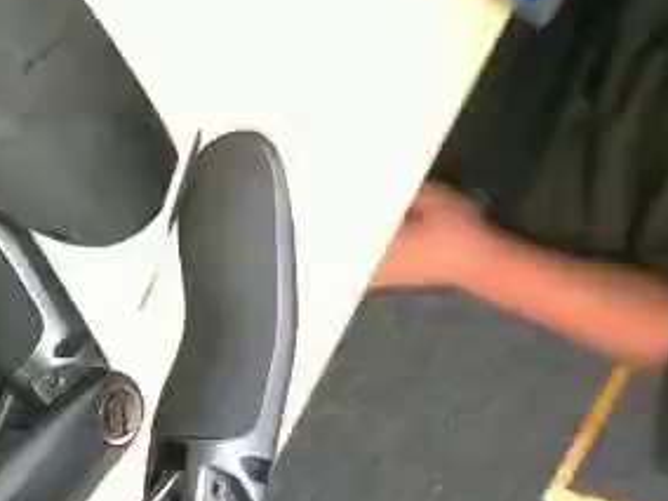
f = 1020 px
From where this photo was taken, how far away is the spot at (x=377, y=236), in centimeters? roughly 54 cm
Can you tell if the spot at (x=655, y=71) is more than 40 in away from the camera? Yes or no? no
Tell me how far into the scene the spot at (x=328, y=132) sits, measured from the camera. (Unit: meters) roughly 0.50 m
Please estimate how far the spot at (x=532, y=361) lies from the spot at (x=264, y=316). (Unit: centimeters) roughly 170 cm
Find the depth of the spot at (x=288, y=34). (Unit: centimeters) roughly 47 cm
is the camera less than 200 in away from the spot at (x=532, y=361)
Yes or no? yes
